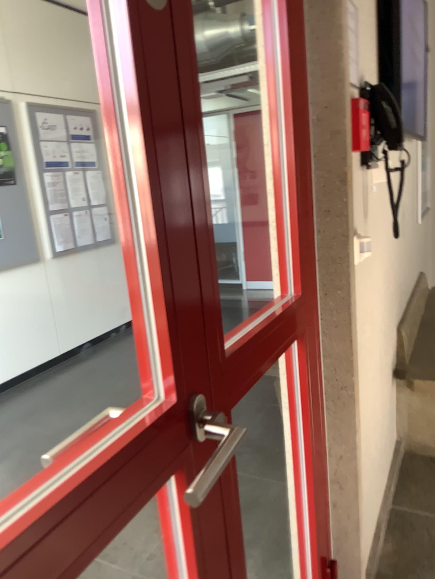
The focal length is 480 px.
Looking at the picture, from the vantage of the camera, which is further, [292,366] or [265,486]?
[265,486]

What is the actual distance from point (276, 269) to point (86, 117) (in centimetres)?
365

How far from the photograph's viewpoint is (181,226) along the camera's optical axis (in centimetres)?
65

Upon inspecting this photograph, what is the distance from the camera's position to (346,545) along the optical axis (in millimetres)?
1399

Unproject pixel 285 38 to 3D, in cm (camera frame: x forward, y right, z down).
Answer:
(103, 14, -54)

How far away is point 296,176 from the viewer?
109 centimetres

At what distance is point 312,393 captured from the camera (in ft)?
4.05

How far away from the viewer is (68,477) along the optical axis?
48 cm

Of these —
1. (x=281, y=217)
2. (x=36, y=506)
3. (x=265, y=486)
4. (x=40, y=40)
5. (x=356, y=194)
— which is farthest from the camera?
(x=40, y=40)

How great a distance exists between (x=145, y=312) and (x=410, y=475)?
197cm

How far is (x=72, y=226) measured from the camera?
4.11m

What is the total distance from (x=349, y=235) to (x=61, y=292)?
3.23 m

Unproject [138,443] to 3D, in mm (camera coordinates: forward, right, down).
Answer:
(567, -95, 184)

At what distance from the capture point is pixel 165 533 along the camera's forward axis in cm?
73

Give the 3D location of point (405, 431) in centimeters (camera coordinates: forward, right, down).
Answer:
(234, 91, 70)

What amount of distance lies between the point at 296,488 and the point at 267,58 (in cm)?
106

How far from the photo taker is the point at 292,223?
110 centimetres

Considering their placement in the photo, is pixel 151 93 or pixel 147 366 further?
pixel 147 366

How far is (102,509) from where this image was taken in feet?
1.65

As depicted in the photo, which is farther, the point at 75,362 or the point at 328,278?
the point at 75,362

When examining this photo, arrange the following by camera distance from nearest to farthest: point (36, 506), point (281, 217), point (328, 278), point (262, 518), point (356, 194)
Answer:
point (36, 506) → point (281, 217) → point (328, 278) → point (356, 194) → point (262, 518)

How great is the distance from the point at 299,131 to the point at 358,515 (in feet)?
3.63

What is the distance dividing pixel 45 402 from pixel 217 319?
9.54 feet
